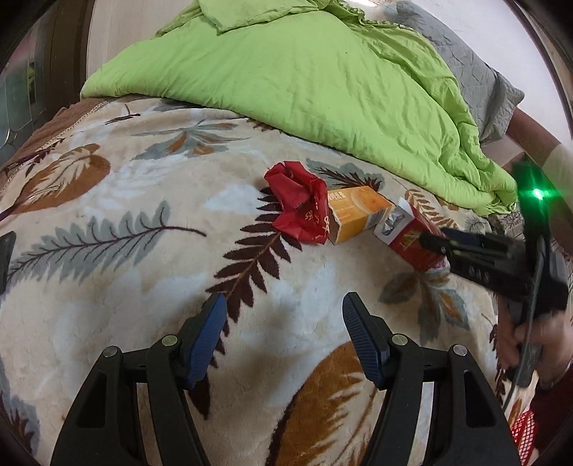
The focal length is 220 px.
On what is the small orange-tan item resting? The orange-tan item is resting on the leaf-patterned fabric.
So how far away from us is the crumpled red wrapper located at <300, 204> in this picture? Round it. Say it as you would aloud. Eight inches
How much distance separates the camera from the leaf-pattern blanket located at <107, 293>? Round it. Say it as you would aloud. Five inches
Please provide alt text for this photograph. A hand holds a black device near small red and orange-tan items on a bed with leaf-patterned fabric and a bright green cover.
Between the spot at pixel <304, 187> and the spot at pixel <455, 312>, what's the distance? Round it. Say it as you would aloud. Ten inches
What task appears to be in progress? Handling small packets on a bed
The crumpled red wrapper located at <300, 204> and the green quilt located at <322, 90>: distance? Round it. Say it as you would aloud. Twelve inches
